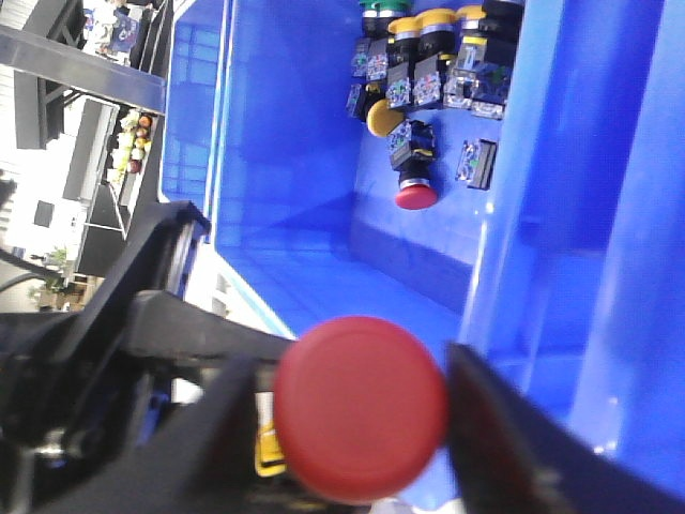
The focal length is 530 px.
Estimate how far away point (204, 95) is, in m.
0.952
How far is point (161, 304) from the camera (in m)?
0.172
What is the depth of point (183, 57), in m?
0.923
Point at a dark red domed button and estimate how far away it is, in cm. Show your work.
Location: (360, 393)
Edges: (274, 410), (446, 410)
Apparent span = 446 - 274 = 172 px
Physical span ≈ 3.5 cm
Distance from the camera = focal length · physical span / apparent span = 530 · 3.5 / 172 = 10.8 cm
